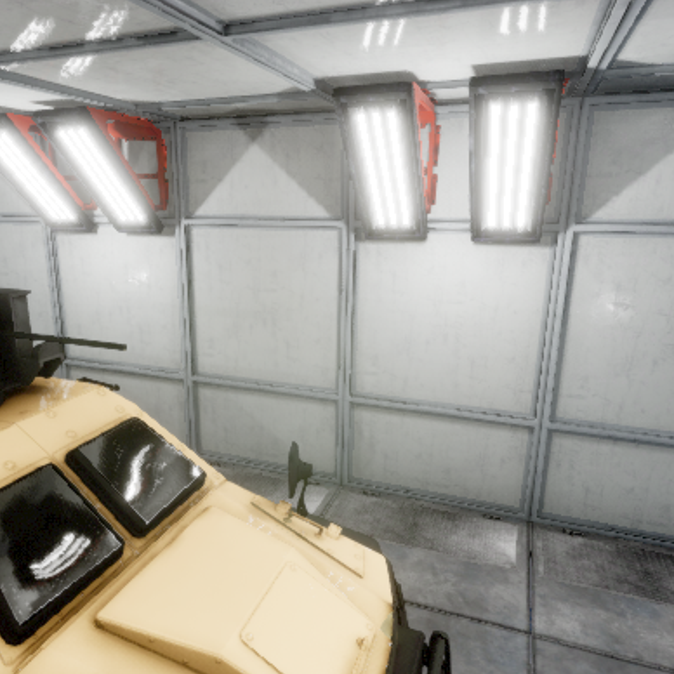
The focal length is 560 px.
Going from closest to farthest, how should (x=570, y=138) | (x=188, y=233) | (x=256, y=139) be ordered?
1. (x=570, y=138)
2. (x=256, y=139)
3. (x=188, y=233)

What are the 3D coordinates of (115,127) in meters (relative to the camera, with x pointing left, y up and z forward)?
(2.48, 2.32, 6.07)

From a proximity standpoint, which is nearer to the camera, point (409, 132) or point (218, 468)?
point (409, 132)

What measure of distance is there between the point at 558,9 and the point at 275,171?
11.4ft

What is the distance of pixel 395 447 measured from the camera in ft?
20.1

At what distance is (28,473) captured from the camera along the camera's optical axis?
2.36 metres

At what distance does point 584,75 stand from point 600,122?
0.98m

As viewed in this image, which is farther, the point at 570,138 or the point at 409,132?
the point at 570,138

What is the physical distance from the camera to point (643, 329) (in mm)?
5165

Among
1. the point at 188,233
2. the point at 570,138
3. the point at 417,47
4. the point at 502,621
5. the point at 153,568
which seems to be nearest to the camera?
the point at 153,568

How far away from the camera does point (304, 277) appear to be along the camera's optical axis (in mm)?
6015

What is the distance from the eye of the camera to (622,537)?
18.2 ft

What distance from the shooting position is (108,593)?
223 centimetres

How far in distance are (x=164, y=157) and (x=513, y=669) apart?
5.86 m

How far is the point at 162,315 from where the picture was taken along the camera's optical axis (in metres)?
6.68

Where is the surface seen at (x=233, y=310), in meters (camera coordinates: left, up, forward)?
(1.22, 0.31, 6.37)

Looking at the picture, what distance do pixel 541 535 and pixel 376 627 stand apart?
11.7 feet

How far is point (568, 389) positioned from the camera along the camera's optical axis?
5460 millimetres

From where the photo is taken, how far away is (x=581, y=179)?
5057 mm

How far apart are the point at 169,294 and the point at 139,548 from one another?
14.6ft

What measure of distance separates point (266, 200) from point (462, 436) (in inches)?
128

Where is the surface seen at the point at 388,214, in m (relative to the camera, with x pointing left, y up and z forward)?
(-0.46, 1.15, 5.32)

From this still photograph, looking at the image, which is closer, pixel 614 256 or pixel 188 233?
pixel 614 256
